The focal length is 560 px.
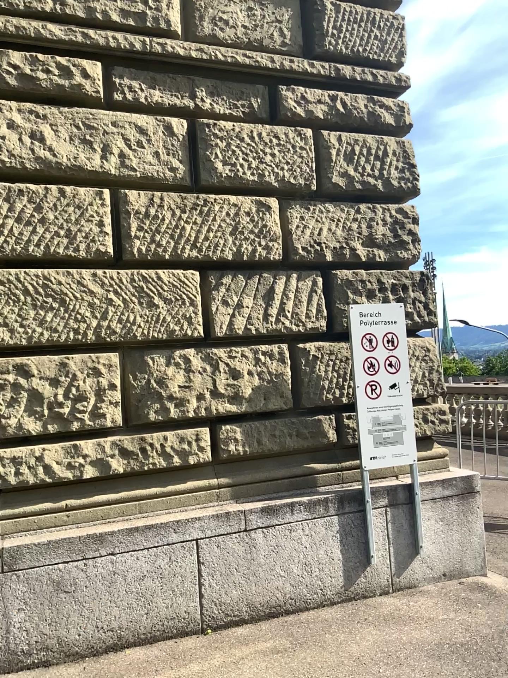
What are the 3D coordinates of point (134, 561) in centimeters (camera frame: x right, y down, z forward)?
(-67, 130, 320)

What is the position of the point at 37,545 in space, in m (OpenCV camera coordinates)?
(-1.16, 1.15, 3.03)

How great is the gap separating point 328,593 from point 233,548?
70 cm

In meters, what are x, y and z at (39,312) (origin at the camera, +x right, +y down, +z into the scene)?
(-1.23, -0.11, 3.27)

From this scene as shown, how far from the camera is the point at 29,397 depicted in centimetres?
319

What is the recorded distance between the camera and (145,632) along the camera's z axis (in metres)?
3.17

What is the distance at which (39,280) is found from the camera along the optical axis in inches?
129

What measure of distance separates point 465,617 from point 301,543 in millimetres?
1039

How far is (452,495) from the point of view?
13.1 feet

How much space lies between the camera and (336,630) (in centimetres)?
319

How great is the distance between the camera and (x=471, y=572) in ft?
13.0

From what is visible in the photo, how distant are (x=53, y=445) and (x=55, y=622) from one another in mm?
934

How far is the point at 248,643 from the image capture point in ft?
10.1

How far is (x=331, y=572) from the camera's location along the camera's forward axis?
3580 mm

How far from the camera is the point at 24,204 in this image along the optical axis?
3311 mm
